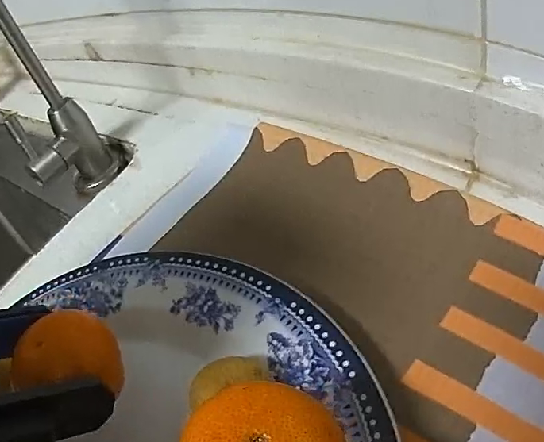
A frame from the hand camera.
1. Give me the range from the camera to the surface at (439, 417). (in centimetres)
Approx. 14.1 centimeters.
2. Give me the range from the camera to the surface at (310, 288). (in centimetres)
Approx. 18.9 centimeters.
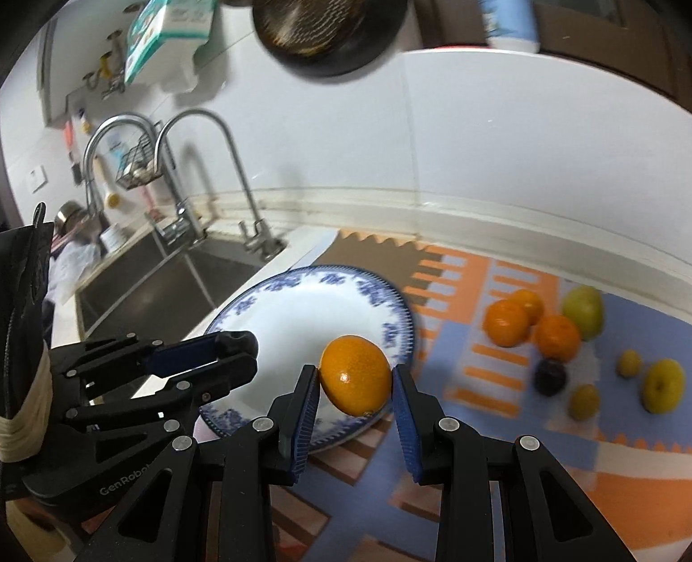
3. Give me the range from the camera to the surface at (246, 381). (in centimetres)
Approx. 14.9 centimeters.
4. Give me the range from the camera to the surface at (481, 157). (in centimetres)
Approx. 26.4 centimeters.
